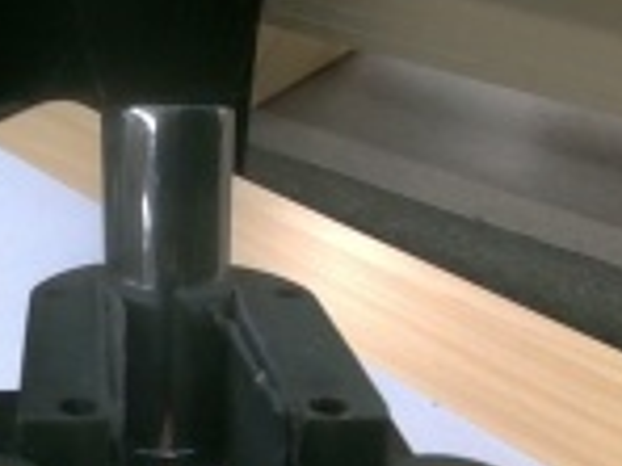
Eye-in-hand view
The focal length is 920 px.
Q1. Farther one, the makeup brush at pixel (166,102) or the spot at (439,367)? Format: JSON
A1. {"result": "spot at (439,367)"}

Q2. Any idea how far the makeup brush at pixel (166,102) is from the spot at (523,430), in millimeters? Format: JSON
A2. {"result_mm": 356}

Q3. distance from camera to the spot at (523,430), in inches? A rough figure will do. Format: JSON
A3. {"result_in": 16}

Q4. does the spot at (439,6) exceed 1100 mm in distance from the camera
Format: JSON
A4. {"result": true}

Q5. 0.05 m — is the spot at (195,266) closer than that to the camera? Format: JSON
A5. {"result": false}

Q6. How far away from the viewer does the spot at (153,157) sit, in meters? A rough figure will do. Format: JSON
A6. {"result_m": 0.08}

